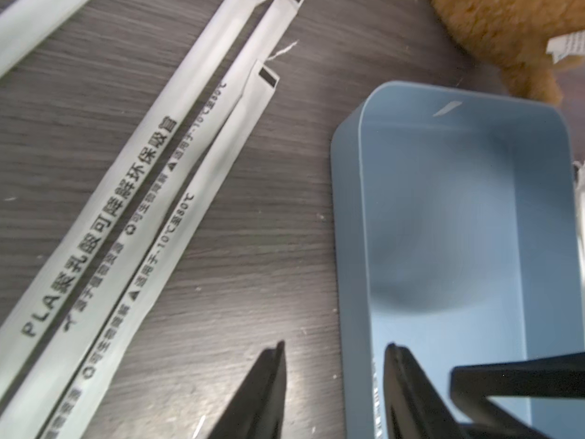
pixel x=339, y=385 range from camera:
181 millimetres
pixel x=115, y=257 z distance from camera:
136 millimetres
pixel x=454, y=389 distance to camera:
145 millimetres
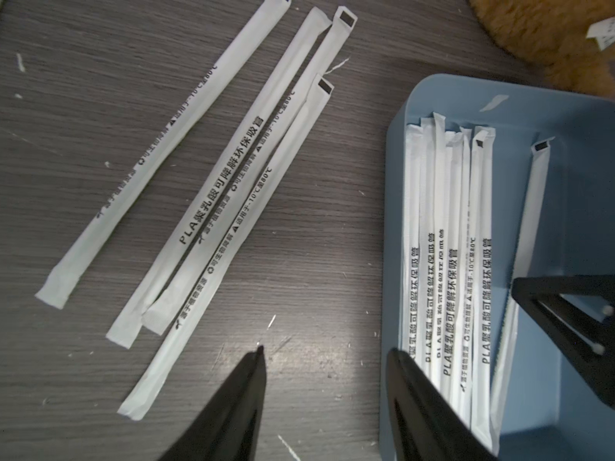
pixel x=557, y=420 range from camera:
210 millimetres
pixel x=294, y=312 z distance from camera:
182 millimetres
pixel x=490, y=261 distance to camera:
195 millimetres
